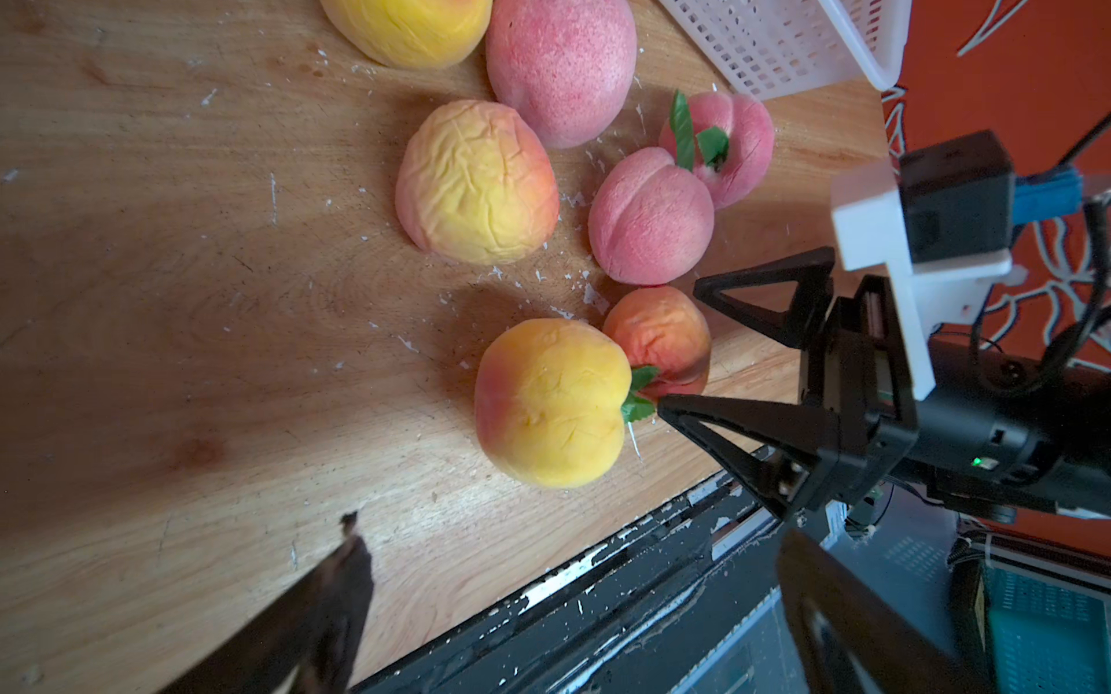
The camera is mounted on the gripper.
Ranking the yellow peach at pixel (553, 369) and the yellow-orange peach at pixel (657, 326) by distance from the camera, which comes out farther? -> yellow-orange peach
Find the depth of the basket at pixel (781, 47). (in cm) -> 29.0
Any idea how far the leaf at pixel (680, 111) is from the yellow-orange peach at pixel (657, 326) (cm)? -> 11.5
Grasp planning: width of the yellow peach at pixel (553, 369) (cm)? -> 6.7
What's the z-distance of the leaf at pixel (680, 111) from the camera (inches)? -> 8.6
